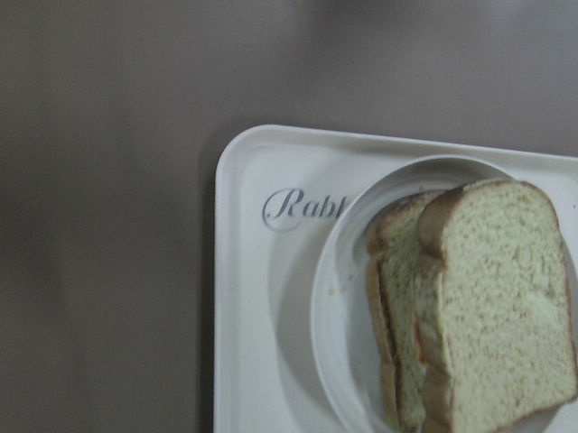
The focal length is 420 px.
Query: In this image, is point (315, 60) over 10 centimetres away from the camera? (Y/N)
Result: Y
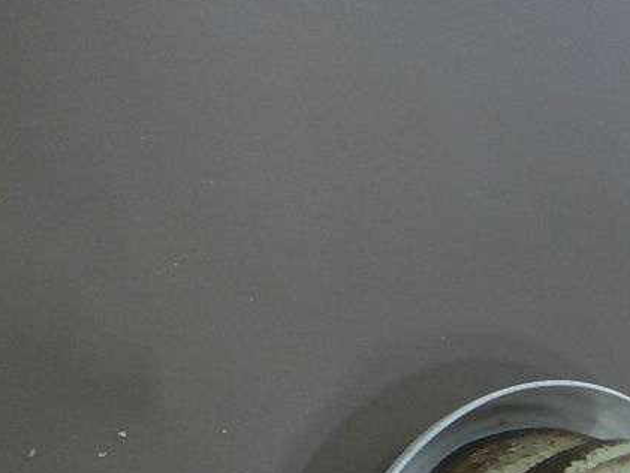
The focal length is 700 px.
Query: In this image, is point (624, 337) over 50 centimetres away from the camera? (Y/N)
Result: N
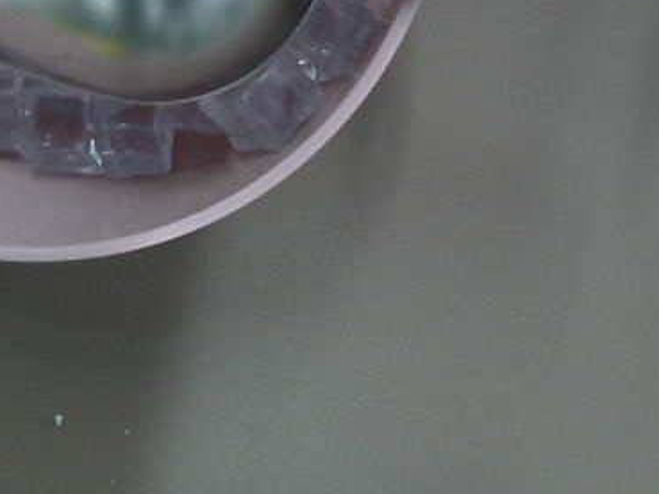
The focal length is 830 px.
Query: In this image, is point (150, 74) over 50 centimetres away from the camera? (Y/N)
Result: N
